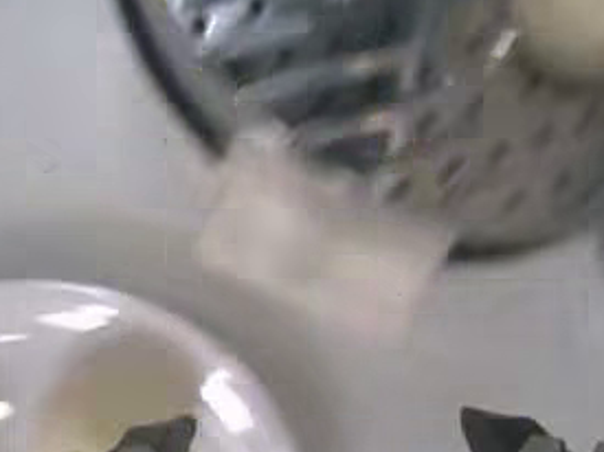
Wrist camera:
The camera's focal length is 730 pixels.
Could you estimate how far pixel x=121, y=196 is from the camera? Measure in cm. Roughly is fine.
44 centimeters

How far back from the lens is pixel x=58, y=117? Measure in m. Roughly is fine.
0.44 meters

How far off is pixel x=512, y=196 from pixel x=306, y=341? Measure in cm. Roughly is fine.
18 centimeters

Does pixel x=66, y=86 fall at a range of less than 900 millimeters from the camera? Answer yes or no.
yes

